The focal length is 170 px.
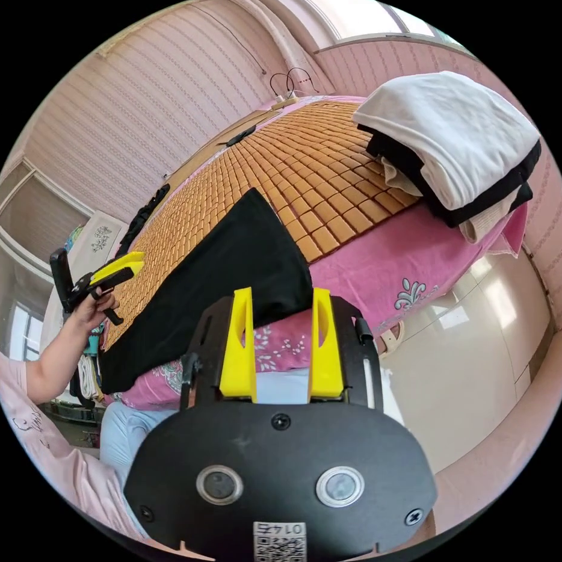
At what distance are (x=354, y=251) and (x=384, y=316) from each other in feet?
0.278

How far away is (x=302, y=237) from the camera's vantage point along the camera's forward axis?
0.740 ft

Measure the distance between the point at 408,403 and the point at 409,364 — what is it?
0.133 m

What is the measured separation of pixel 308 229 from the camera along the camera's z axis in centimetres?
22.5

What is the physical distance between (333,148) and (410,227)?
0.255 metres

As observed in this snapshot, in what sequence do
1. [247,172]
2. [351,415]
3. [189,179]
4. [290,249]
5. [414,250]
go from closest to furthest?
[351,415] < [414,250] < [290,249] < [247,172] < [189,179]

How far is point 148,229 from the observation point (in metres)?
0.797

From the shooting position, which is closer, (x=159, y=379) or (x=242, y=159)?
(x=159, y=379)

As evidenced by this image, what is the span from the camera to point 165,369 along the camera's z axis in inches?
9.97

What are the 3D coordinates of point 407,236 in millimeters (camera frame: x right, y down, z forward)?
(147, -53, 160)

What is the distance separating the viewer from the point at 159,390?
0.851 ft

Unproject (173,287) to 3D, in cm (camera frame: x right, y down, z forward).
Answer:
(-23.3, 1.3, 32.0)

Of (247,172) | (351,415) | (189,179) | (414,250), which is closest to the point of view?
(351,415)

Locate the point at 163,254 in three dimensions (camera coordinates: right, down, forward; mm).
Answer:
(-380, -88, 465)

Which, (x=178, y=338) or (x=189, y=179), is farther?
(x=189, y=179)

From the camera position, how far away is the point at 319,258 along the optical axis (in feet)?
0.661

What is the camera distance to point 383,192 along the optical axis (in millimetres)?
190

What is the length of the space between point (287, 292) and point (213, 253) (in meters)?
0.179

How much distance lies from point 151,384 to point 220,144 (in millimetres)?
1296

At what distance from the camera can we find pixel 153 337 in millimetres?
300

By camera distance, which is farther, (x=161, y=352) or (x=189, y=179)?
(x=189, y=179)

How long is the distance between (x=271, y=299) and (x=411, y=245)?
0.590ft

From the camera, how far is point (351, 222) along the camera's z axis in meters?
0.195
